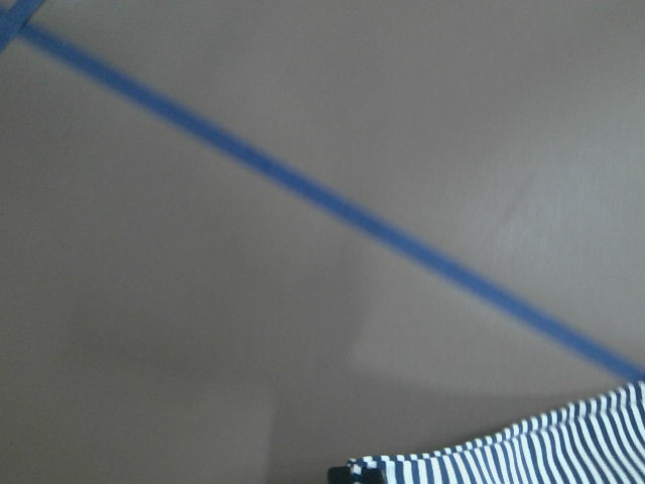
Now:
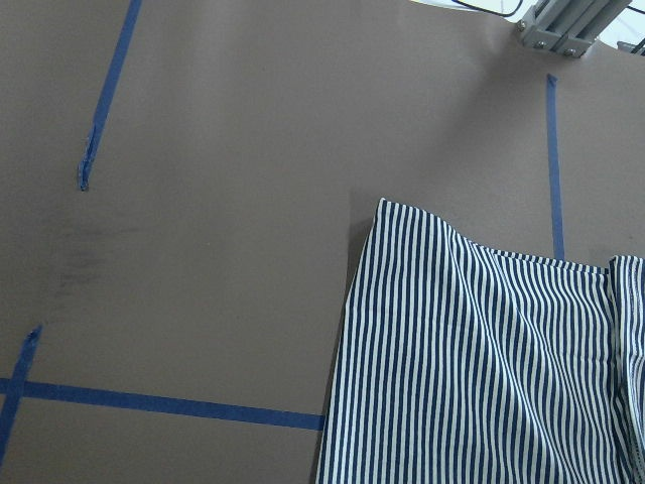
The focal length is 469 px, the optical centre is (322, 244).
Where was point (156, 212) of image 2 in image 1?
out of view
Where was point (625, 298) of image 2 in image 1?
out of view
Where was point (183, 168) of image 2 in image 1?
out of view
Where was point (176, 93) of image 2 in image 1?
out of view
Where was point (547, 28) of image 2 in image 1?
out of view
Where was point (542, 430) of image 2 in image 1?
out of view
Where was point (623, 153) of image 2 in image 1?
out of view
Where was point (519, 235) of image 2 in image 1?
out of view
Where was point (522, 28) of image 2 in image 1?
out of view
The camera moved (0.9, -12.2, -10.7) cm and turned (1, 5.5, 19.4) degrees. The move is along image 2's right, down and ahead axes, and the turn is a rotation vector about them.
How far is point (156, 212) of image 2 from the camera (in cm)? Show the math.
Same point in image 1: out of view, so can't triangulate
Depth ≈ 35.9 cm
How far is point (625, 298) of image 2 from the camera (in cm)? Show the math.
Same point in image 1: out of view, so can't triangulate
Depth ≈ 39.4 cm
